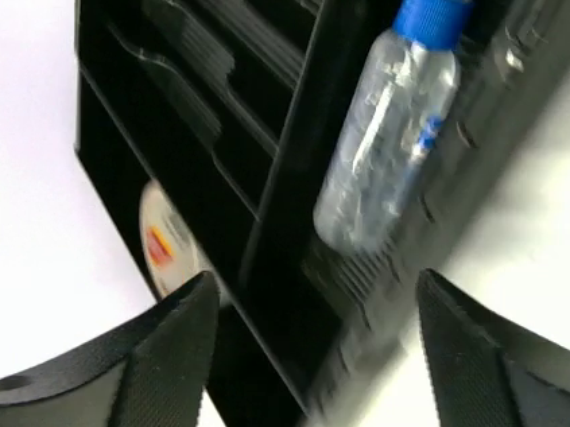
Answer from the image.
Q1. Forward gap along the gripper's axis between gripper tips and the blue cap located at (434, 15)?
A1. around 0.068 m

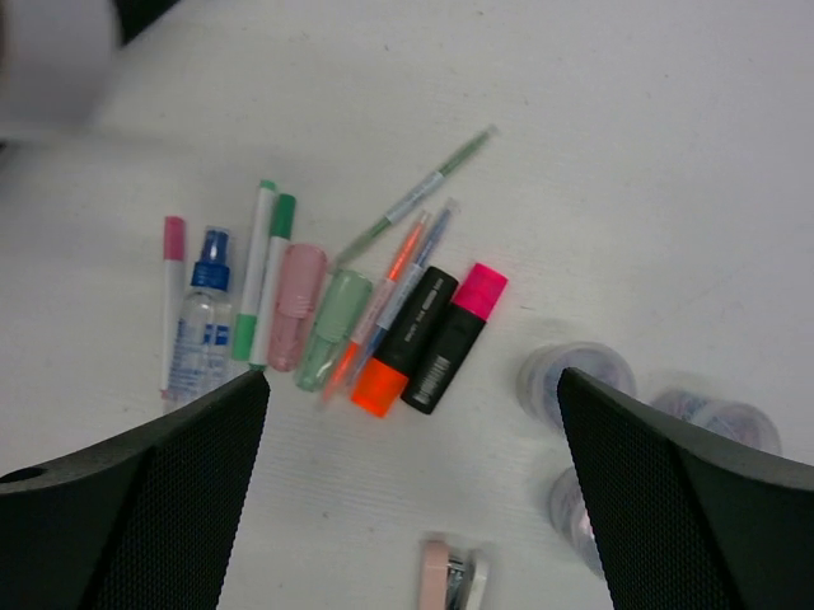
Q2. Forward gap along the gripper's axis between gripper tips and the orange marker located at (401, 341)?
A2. around 0.113 m

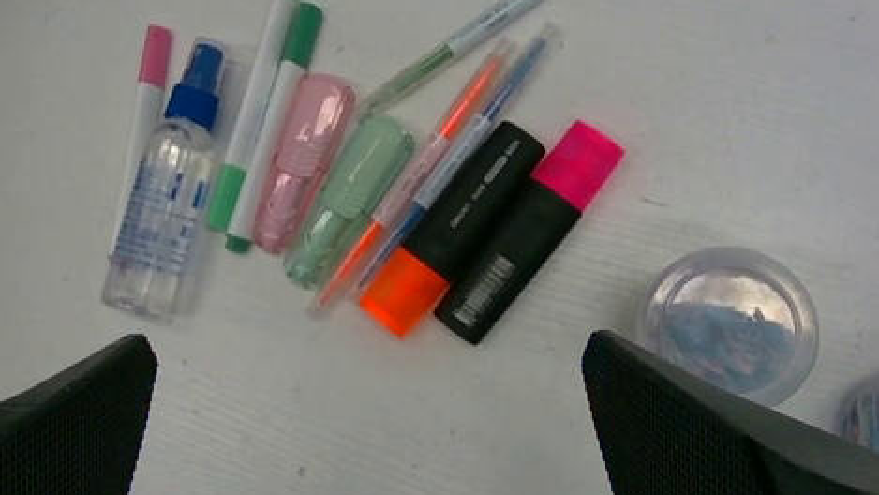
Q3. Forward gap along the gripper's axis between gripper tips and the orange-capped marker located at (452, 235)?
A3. around 0.125 m

